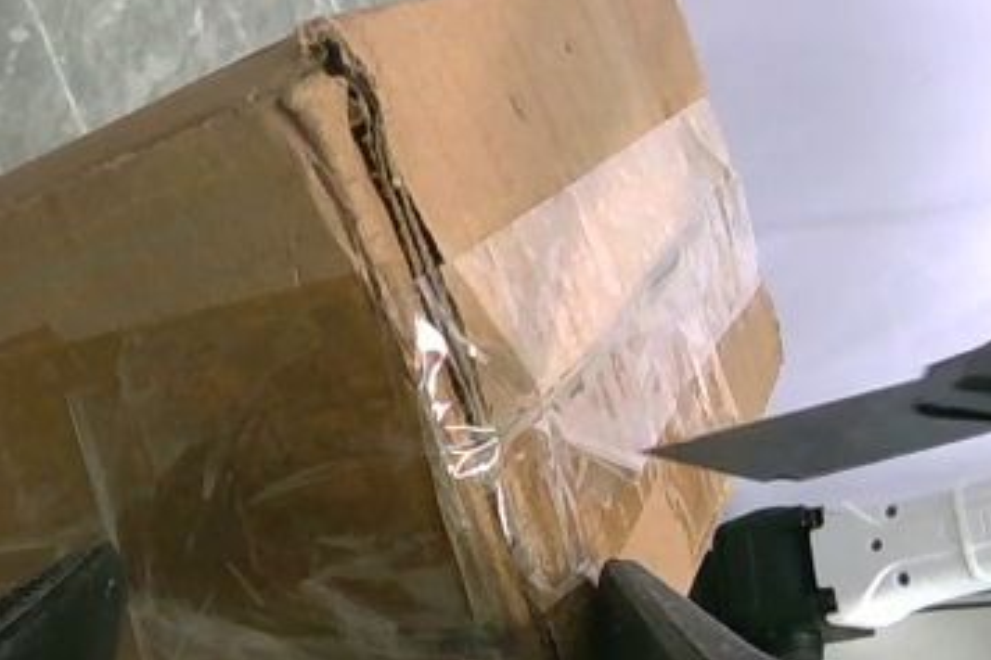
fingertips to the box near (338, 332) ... 4.5 centimeters
